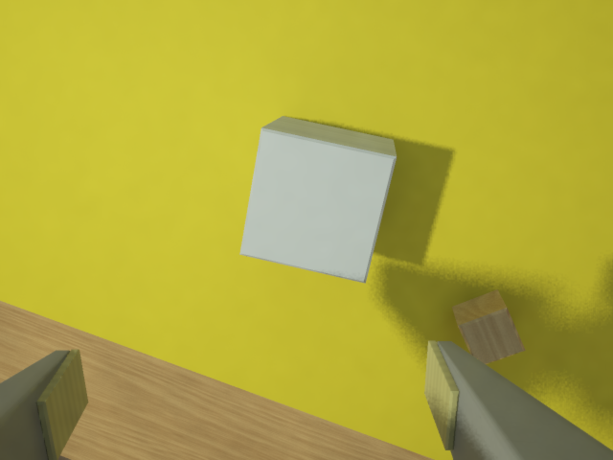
The picture puts the block at (318,197) at a depth of 22.9 centimeters.
The surface at (560,241) sits 27.7 centimeters from the camera.
From the viewpoint of this photo, the surface at (264,159) is 22.7 centimeters away.
